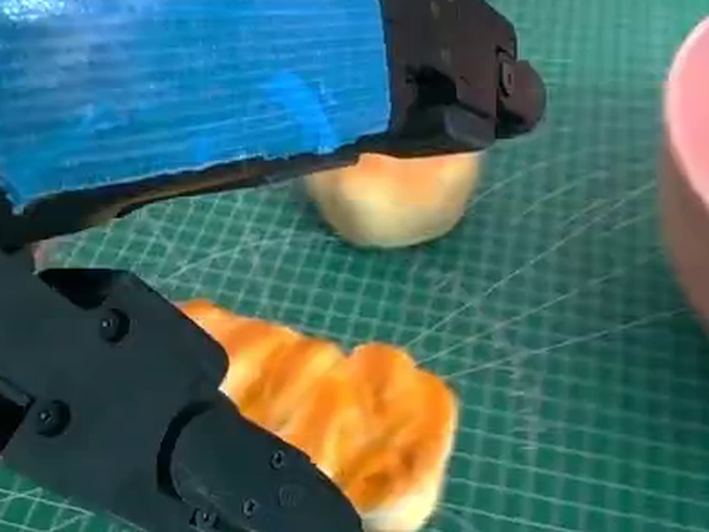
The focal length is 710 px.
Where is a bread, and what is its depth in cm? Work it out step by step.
Location: (385, 202)
Edge pixels: (314, 201), (468, 201)
Span in the image = 468 − 314 = 154 px
Physical span ≈ 6.5 cm
Distance from the camera = focal length × physical span / span in the image = 710 × 6.5 / 154 = 30.0 cm
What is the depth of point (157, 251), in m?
0.311
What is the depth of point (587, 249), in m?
0.316
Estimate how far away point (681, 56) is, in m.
0.242
